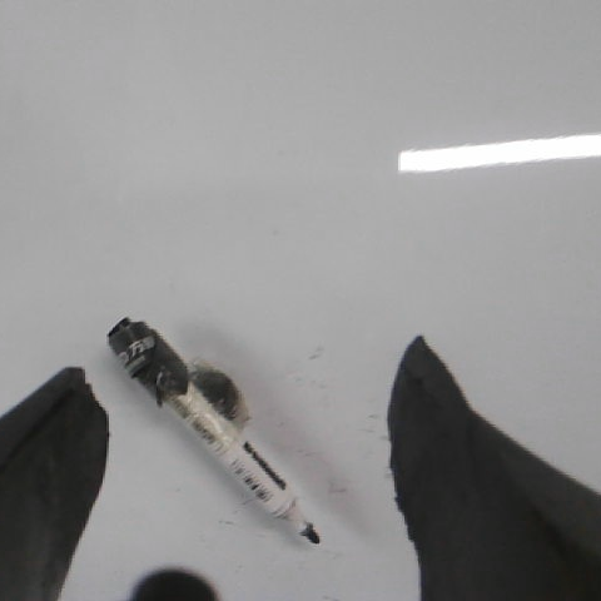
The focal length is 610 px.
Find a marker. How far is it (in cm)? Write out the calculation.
Position in the image: (208, 401)
Opposite edges: (205, 445), (244, 406)
Span in the image = √((244 − 205)² + (445 − 406)²) = 55 px
Real span ≈ 2.5 cm
Depth = focal length × real span ÷ span in the image = 610 × 2.5 ÷ 55 = 27.7 cm
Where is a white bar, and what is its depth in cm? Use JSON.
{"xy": [591, 144], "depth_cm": 25.8}
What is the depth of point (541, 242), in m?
0.268
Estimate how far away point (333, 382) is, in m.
0.292
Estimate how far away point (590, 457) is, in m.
0.279
